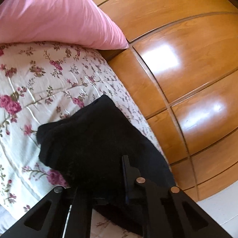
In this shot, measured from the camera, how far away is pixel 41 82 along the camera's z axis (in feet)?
0.396

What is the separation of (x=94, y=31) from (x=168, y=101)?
0.475 metres

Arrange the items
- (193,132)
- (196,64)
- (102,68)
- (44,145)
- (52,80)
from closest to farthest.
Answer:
1. (44,145)
2. (52,80)
3. (102,68)
4. (196,64)
5. (193,132)

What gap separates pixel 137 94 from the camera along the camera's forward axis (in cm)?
57.6

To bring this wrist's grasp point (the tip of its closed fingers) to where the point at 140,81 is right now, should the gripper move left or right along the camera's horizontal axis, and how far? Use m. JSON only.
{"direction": "right", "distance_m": 0.114}

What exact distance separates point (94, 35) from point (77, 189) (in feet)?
1.101

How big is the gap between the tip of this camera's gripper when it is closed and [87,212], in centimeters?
8.5

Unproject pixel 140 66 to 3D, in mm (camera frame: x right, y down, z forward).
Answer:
(111, -269, 524)

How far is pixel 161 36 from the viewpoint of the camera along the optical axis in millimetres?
437

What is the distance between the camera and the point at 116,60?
536 millimetres

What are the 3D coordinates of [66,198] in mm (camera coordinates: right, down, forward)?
(-36, 55, 58)

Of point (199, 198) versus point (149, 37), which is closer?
point (149, 37)

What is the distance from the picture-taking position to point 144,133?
16.76 inches

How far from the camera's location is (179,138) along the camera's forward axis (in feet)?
1.952

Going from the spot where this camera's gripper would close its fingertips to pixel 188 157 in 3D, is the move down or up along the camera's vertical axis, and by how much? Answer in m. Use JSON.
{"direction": "down", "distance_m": 0.205}

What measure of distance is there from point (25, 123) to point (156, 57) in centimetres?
58.5

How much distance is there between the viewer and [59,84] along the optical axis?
15.2 centimetres

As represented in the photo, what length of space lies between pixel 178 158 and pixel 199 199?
29.44 inches

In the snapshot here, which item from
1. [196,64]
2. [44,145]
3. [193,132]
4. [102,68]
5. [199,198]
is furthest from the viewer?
[199,198]

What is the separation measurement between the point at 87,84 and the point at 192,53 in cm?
56.3

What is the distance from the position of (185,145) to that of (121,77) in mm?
552

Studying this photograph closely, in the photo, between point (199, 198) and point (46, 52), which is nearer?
point (46, 52)

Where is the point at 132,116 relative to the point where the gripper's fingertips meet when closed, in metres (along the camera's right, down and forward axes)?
(0.050, -0.051, 0.265)

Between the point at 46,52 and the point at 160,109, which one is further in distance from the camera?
the point at 160,109

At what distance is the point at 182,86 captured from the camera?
1.652 ft

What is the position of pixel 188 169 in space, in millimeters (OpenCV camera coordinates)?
(511, 357, 644)

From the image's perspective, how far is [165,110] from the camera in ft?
1.860
